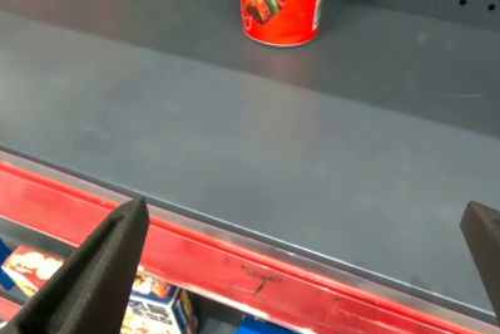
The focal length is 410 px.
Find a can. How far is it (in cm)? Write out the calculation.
Position in the image: (278, 20)
Edges: (243, 23), (318, 23)
Size in the image = 318 - 243 = 75 px
Physical size: about 6.3 cm
Distance from the camera = focal length * physical size / size in the image = 410 * 6.3 / 75 = 34.4 cm
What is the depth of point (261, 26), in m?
0.34
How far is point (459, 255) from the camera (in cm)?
24.1
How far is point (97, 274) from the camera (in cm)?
8.8
